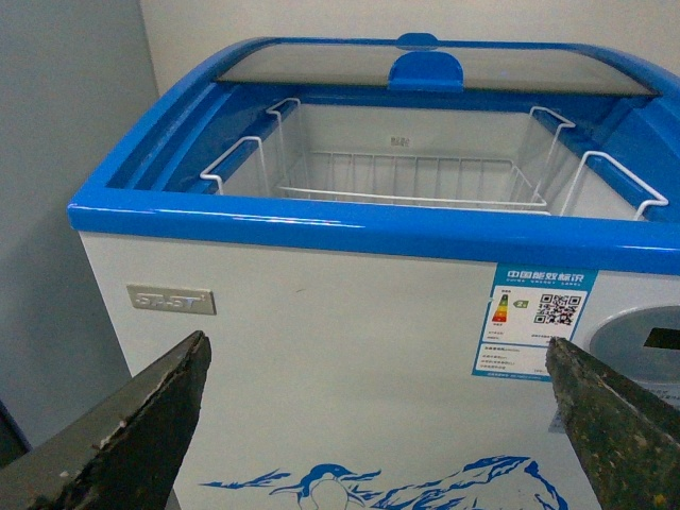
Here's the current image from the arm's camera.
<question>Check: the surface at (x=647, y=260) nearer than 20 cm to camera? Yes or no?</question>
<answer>no</answer>
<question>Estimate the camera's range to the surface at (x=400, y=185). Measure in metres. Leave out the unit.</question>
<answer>0.812</answer>
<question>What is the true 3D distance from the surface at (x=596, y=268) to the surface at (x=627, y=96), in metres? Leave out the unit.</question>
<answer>0.282</answer>
